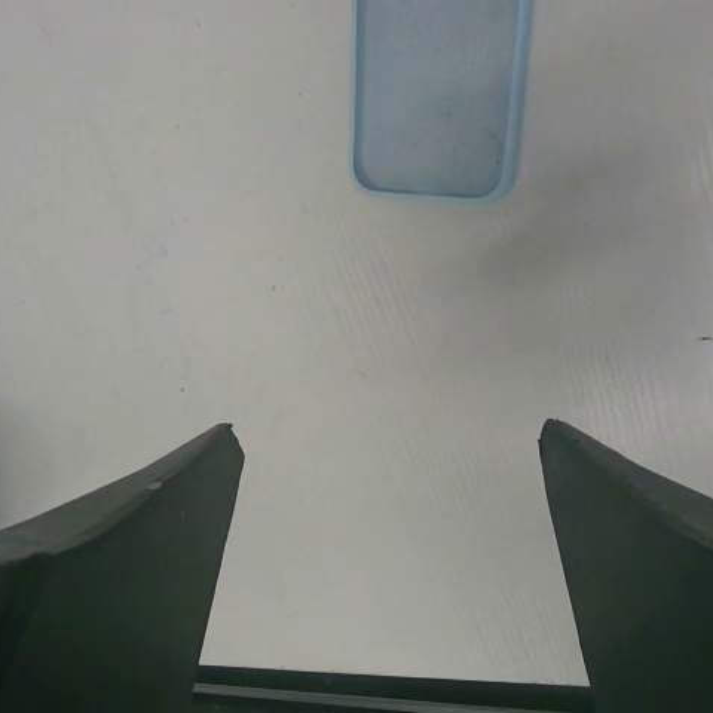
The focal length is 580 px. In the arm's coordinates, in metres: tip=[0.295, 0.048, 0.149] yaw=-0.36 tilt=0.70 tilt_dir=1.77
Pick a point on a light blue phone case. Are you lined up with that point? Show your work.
Light blue phone case: pixel (438, 104)
Where the gripper would land if lowered straight down: (513, 320)
Gap right in the image ~ -0.037 m
Gap up in the image ~ 0.094 m
Image right, in the arm's axes = (cos(yaw), sin(yaw)) = (cos(-0.36), sin(-0.36)) = (0.936, -0.352)
Image up, in the arm's axes = (-sin(yaw), cos(yaw)) = (0.352, 0.936)
Move = gap right * image right + gap up * image up = -0.037 * (0.936, -0.352) + 0.094 * (0.352, 0.936) = (-0.002, 0.101) m
Target = tip + move = (0.295, 0.048) + (-0.002, 0.101) = (0.293, 0.149) m
Length of the move = sqrt((-0.002)**2 + 0.101**2) = 0.101 m
Lined up (within 0.02 m)? 0.101 >= 0.02, so no
